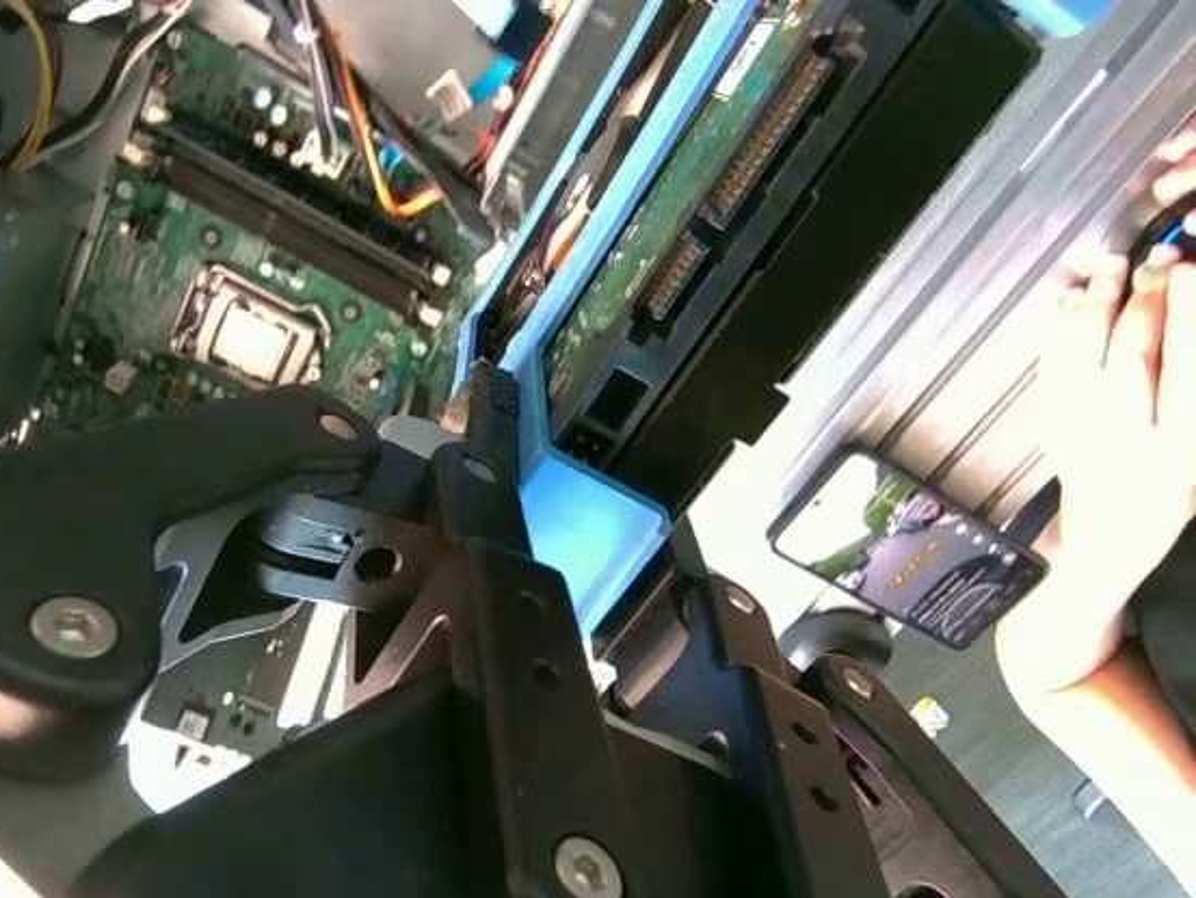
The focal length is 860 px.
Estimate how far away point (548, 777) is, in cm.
7.0
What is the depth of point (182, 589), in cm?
9.1
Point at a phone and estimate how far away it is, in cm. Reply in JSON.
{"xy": [866, 529], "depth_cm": 49.2}
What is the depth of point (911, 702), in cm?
166.3
